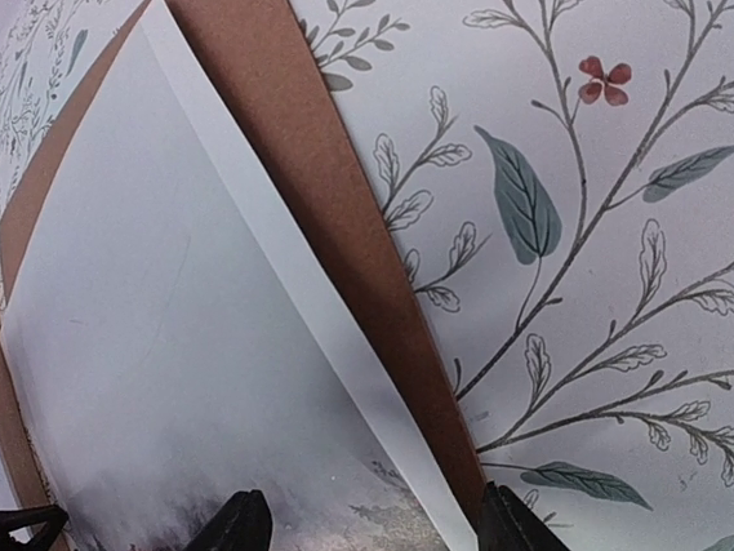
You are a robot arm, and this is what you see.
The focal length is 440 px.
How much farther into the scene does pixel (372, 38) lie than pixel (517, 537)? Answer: 5 centimeters
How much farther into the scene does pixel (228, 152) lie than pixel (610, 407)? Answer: 5 centimeters
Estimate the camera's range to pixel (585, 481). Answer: 9 centimeters
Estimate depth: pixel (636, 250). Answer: 9 centimeters
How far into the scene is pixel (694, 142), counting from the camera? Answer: 8 centimeters
